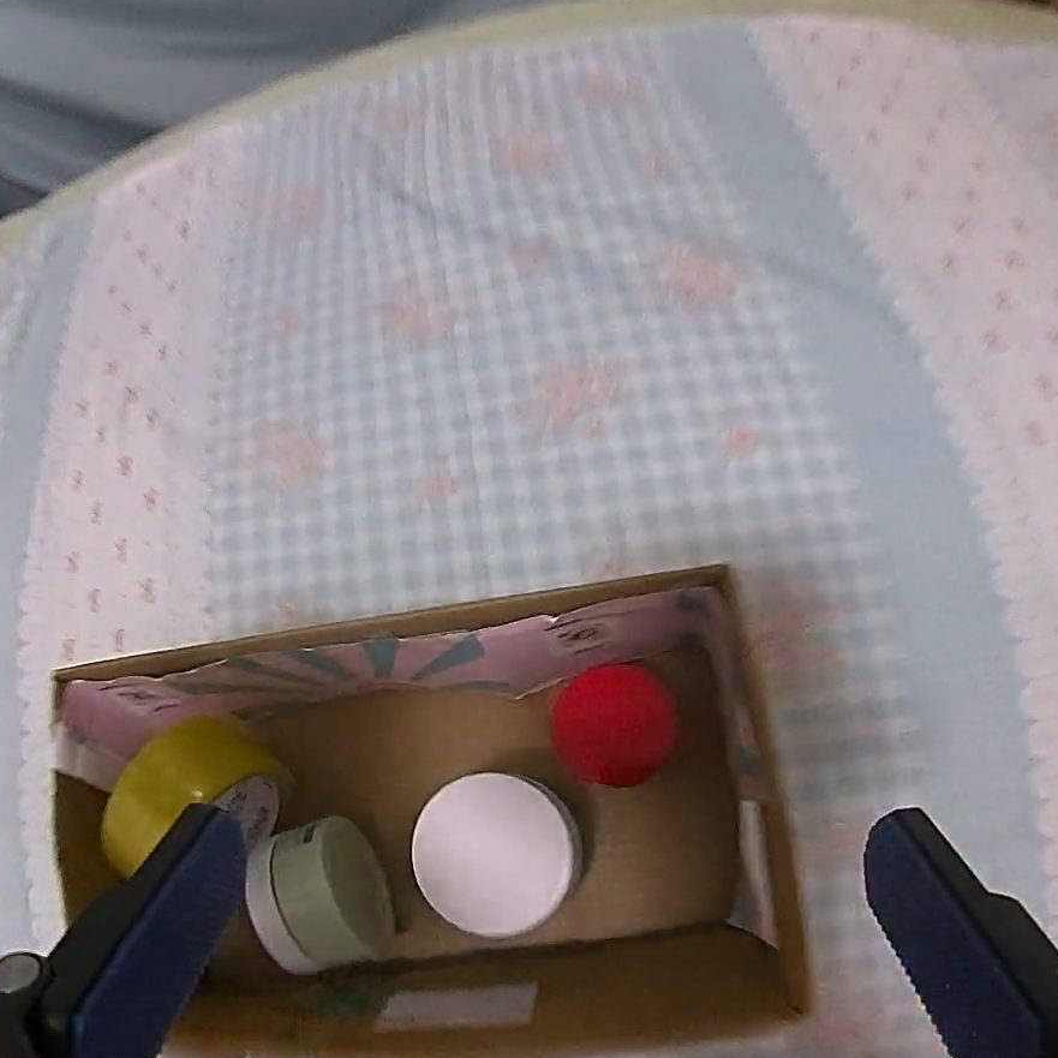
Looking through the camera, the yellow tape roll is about 27 cm away.
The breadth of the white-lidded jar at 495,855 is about 7 cm.
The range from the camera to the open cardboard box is 25 cm.
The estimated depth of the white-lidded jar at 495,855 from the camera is 28 cm.
